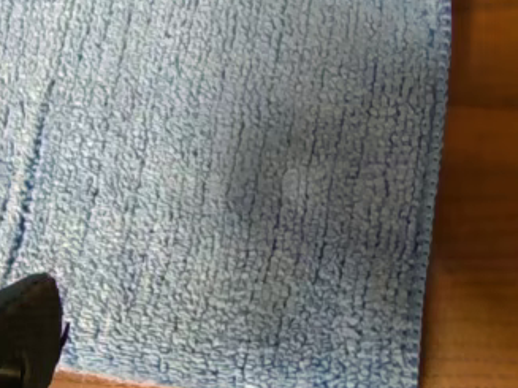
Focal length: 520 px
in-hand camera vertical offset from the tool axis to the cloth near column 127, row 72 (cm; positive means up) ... +1.9
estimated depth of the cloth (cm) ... 16.9
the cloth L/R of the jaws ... left
